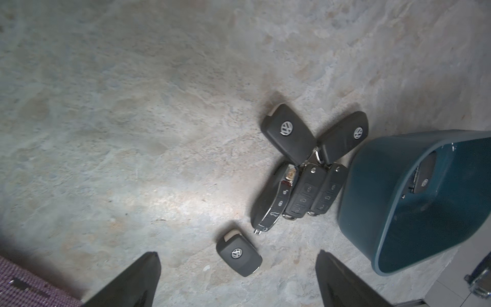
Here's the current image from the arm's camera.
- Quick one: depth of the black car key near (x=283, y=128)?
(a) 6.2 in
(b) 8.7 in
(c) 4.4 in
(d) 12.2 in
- (a)
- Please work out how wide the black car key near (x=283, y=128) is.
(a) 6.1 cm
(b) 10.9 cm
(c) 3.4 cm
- (c)
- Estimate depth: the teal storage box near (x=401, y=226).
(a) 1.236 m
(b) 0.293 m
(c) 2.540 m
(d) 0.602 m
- (b)
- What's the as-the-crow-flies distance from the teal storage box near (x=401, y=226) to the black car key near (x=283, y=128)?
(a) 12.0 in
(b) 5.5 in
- (a)
